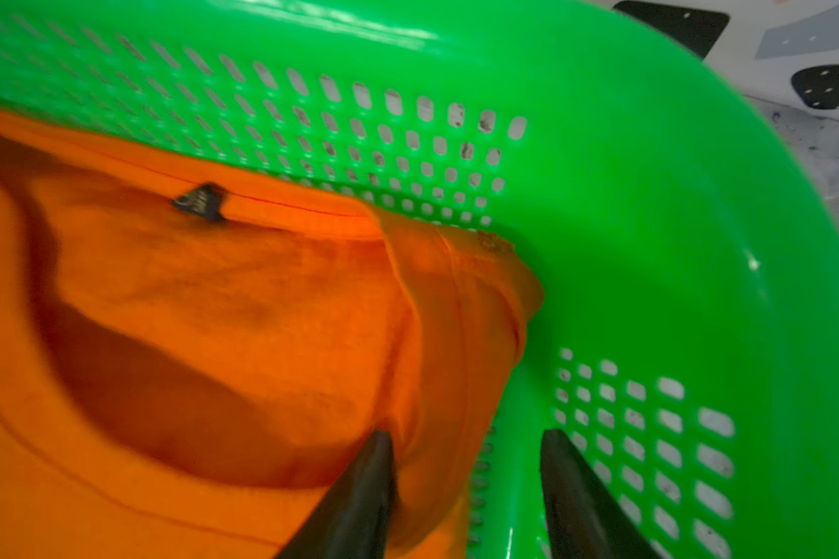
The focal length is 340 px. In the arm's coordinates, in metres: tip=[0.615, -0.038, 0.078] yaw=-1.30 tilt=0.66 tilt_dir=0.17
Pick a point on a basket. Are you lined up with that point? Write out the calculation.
Basket: pixel (327, 11)
Spot straight below the gripper: (470, 446)
Gap right in the image ≈ -0.033 m
Gap up in the image ≈ 0.089 m
Image right, in the arm's axes = (cos(yaw), sin(yaw)) = (cos(-1.30), sin(-1.30)) = (0.267, -0.964)
Image up, in the arm's axes = (-sin(yaw), cos(yaw)) = (0.964, 0.267)
Move = gap right × image right + gap up × image up = -0.033 × (0.267, -0.964) + 0.089 × (0.964, 0.267) = (0.077, 0.056) m
Target = tip + move = (0.615, -0.038) + (0.077, 0.056) = (0.692, 0.018) m
Distance to move = √(0.077² + 0.056²) = 0.095 m
Lined up (within 0.02 m)? 0.095 ≥ 0.02, so no
